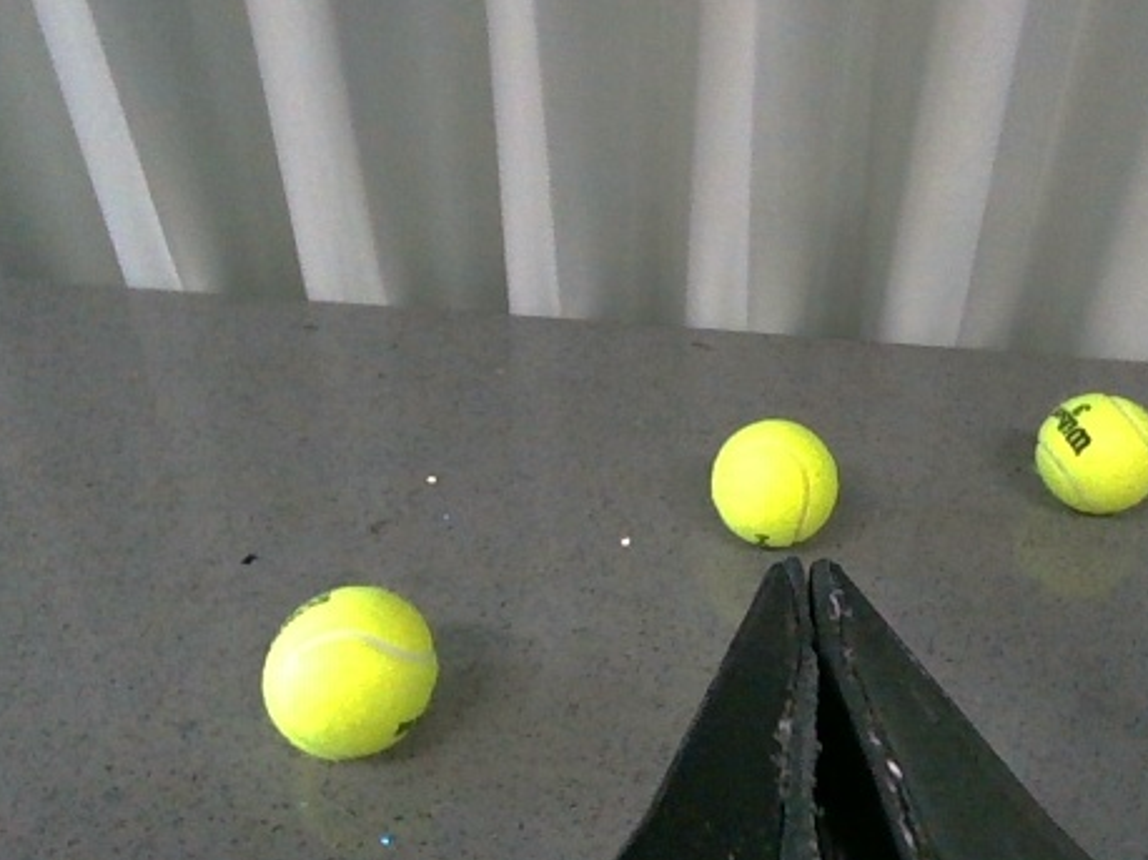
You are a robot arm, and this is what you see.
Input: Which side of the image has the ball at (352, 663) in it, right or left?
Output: left
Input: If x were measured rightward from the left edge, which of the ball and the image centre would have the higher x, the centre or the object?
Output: the centre
